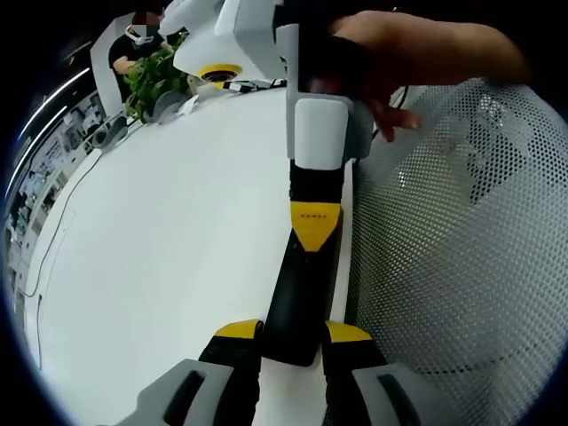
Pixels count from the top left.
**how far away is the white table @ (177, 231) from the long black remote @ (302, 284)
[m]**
0.136 metres.

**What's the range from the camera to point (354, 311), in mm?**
124 millimetres.

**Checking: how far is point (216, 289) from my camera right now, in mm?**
134 millimetres.

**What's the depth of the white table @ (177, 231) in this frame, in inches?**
6.5 inches.

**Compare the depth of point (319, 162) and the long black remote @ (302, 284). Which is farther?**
The long black remote @ (302, 284).

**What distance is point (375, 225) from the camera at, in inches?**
5.8 inches.

